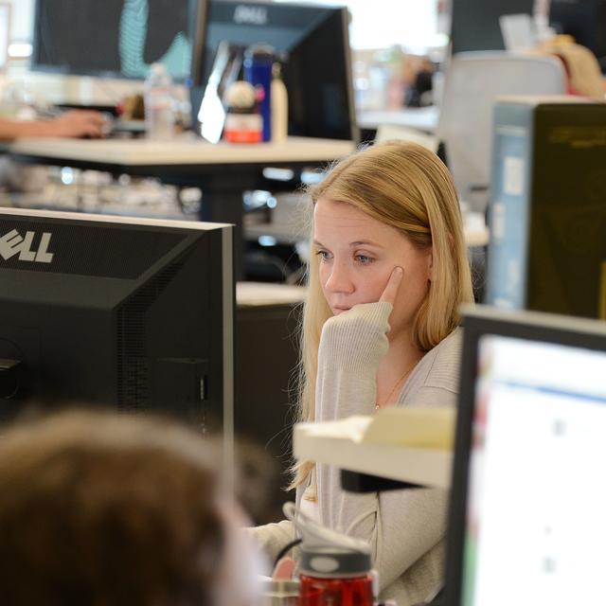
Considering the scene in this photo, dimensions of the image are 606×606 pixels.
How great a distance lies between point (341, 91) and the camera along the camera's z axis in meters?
6.44

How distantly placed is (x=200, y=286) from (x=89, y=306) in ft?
0.37

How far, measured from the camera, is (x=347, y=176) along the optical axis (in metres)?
2.66

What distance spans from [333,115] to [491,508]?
5268mm

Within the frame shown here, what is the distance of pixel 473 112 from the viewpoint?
7.06 m

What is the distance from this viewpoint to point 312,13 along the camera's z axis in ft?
21.1

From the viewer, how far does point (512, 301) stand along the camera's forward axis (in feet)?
5.95

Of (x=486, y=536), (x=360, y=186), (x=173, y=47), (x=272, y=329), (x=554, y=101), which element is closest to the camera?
(x=486, y=536)

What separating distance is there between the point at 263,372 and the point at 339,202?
176cm

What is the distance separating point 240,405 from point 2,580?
10.7 feet

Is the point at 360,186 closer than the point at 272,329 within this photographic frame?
Yes

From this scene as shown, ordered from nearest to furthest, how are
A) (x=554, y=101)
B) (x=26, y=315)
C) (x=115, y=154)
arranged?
(x=554, y=101) → (x=26, y=315) → (x=115, y=154)

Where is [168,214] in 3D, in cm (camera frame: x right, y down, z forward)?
(-46, -30, 754)

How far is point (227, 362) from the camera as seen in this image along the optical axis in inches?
80.5

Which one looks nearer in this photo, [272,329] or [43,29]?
[272,329]

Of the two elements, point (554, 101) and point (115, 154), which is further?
point (115, 154)

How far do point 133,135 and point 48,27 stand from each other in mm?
496

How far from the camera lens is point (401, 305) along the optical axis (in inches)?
104

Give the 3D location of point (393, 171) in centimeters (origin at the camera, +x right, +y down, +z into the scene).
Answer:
(11, -16, 264)

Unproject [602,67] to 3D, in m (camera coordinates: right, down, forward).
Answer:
(1.20, -0.94, 8.87)

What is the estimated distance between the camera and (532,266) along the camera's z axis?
69.9 inches

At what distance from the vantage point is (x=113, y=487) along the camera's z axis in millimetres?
1055

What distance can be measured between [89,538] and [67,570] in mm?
21
